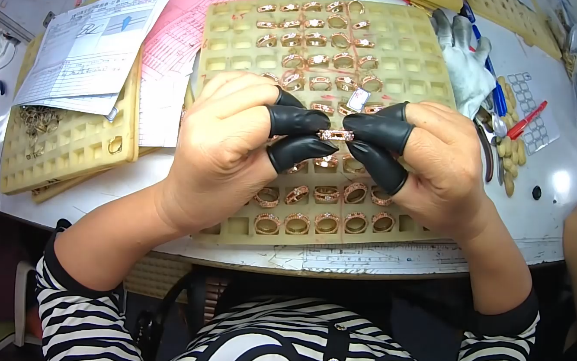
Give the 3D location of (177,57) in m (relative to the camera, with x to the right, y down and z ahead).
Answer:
(-0.111, -0.128, 0.234)

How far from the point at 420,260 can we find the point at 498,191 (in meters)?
0.131

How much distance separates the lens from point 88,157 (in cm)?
19.8

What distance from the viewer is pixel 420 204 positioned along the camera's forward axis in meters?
0.150

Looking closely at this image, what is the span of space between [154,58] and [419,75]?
268 millimetres

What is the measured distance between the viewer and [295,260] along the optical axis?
0.231 m

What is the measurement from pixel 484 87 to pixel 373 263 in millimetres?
225

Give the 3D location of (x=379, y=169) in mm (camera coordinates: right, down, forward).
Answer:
(55, -7, 155)

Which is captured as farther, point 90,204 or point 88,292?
point 90,204

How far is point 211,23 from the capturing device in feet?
0.793

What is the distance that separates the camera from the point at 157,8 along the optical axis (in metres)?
0.210

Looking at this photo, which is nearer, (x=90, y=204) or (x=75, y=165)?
(x=75, y=165)

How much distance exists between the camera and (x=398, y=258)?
229 mm

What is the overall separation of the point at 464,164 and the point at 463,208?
2.9 centimetres

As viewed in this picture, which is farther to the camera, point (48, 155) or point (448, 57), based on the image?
point (448, 57)

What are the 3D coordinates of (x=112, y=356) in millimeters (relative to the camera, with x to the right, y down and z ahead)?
(-147, 151, 152)

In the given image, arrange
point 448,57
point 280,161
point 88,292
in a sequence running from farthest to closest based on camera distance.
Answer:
point 448,57
point 88,292
point 280,161

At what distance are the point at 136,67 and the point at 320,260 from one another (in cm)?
25.4

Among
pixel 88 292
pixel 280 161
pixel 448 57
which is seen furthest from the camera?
pixel 448 57

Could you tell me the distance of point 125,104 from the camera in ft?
0.659

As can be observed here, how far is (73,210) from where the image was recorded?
23.9cm

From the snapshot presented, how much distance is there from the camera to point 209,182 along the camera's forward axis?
143mm

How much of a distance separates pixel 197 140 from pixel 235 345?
173mm
